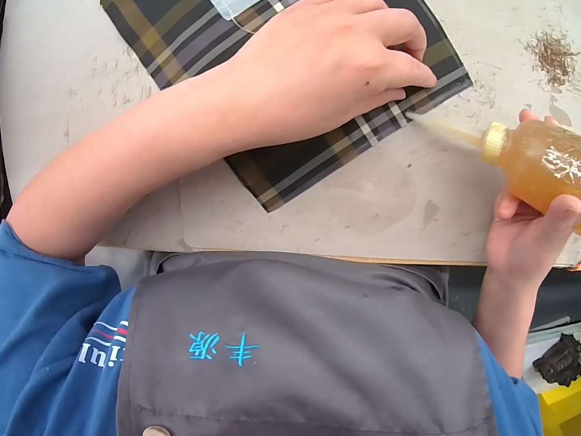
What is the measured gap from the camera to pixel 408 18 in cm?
13.7

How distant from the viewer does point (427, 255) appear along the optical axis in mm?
248

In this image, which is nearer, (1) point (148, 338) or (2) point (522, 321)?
(1) point (148, 338)

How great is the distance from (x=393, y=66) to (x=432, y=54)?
0.080 meters

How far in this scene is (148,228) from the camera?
0.251 meters

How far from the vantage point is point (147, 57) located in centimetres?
19.8

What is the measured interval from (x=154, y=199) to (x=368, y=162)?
0.178 meters

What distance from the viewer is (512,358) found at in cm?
22.1

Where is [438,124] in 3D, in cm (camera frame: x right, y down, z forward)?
(11.4, -7.5, 20.8)

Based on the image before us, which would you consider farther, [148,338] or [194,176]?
[194,176]

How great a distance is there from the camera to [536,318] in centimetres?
160.3

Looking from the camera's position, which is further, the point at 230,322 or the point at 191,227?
the point at 191,227

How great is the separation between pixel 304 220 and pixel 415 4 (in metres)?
0.197

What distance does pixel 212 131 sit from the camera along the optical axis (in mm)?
146

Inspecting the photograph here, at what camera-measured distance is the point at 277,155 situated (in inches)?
8.80

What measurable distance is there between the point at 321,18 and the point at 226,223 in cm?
17.2

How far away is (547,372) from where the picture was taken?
1.032 m

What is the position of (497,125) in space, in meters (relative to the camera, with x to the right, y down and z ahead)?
(0.134, -0.064, 0.158)

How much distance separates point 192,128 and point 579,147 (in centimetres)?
22.1

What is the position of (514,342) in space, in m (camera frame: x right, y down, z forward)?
(0.214, 0.119, 0.213)

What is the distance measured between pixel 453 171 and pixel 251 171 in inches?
6.43
